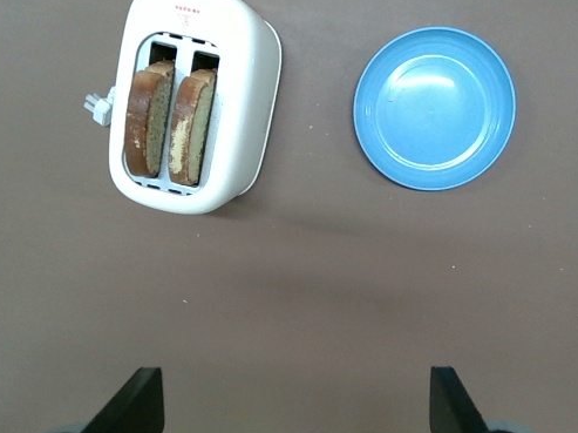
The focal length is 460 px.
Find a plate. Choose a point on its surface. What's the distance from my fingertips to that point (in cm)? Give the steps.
Where the fingertips would meet: pixel (297, 376), depth ≈ 16.4 cm
Plate: pixel (435, 93), depth ≈ 57.0 cm
Ahead = object depth − fingertip depth = 57.0 − 16.4 = 40.6 cm
Right of the fingertips ≈ 14.8 cm
Down from the fingertips ≈ -20.2 cm
Total distance = √(ahead² + right² + down²) = √(40.6² + 14.8² + (-20.2)²) = 47.7 cm
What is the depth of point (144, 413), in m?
0.135
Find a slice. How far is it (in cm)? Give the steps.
Position in the image: (149, 100)
Edges: (127, 114), (165, 120)
Apparent size = √((165 − 127)² + (120 − 114)²) = 38 px
Real size ≈ 3.1 cm
Distance from the camera = focal length × real size ÷ apparent size = 460 × 3.1 ÷ 38 = 37.5 cm
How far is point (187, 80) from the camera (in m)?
0.401
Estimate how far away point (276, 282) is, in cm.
63.6
